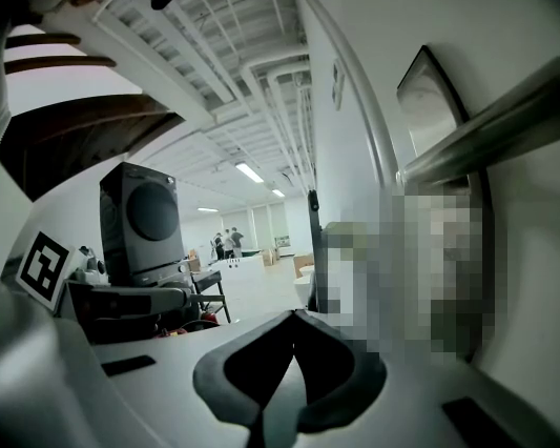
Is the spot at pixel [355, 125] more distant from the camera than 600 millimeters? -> No.
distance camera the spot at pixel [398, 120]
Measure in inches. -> 6.0 inches.
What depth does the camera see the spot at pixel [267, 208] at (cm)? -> 580.5 centimeters.
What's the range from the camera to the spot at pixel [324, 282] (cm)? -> 45.3 centimeters.
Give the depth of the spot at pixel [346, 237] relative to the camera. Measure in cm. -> 48.1 centimeters.
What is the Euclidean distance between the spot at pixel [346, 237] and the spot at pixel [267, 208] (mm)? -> 5400 millimeters.
